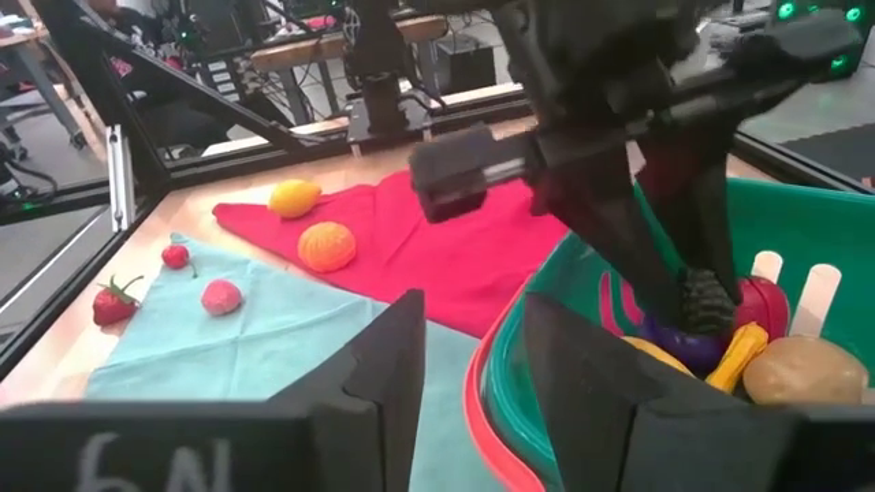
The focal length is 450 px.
Input: If a plate must go to the left of both the red strawberry at (114, 306) and the lemon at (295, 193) in the image, which one must it go beside, the lemon or the red strawberry at (114, 306)?
Output: the red strawberry
Input: Which way, left or right, should a helper shove the lemon, as seen by the camera, so the gap between it and the gripper shrinks?
Output: right
Input: If you stood where the camera is, facing the same way, which way, right or left, would you turn your head to look straight at the basket at (807, 226)?
Output: right
